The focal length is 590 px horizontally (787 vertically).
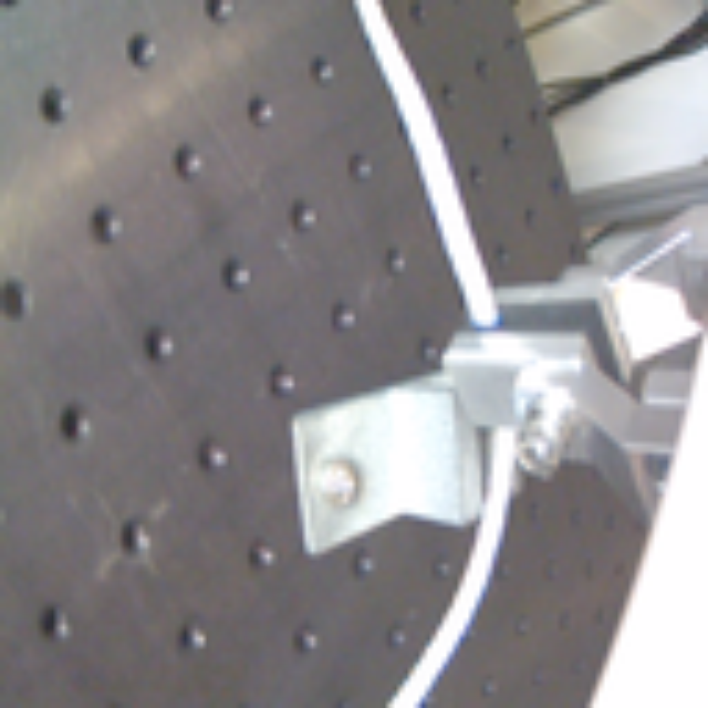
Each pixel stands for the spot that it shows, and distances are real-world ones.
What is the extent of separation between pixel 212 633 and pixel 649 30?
91.3 cm

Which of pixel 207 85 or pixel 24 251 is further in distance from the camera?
pixel 207 85

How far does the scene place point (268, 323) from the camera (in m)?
0.150

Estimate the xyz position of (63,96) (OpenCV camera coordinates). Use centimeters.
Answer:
(-6.5, -4.4, 11.8)

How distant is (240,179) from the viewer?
145 millimetres

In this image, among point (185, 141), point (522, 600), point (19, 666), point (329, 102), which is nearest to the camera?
point (19, 666)

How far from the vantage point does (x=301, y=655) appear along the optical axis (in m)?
0.154

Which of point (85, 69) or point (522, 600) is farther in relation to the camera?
point (522, 600)

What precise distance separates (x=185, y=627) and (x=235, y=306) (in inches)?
2.41

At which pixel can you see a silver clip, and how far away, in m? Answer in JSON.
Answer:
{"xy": [401, 456], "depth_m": 0.171}

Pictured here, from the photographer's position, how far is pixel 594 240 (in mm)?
952

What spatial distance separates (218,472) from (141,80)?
0.074 metres

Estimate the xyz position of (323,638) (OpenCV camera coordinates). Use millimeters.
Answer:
(-8, 59, 159)

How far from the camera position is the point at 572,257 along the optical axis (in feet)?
0.798

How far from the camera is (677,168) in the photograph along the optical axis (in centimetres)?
78.8

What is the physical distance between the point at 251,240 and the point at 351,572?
7.5 centimetres

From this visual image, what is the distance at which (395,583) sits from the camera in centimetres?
17.6

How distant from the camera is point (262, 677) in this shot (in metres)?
0.147

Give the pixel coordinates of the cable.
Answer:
[445, 168]
